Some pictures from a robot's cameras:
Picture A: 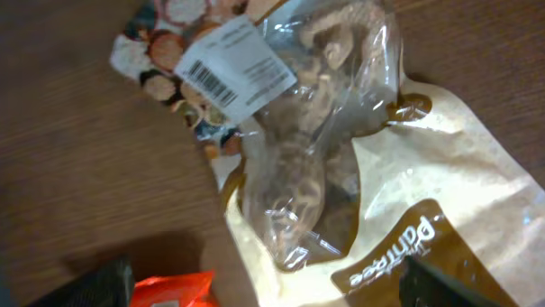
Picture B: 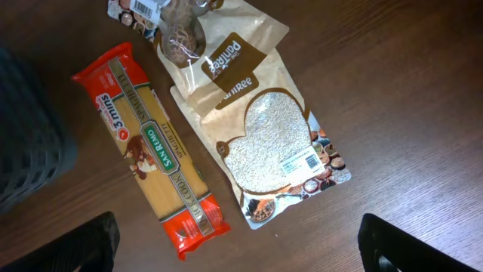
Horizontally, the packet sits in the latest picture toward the left.
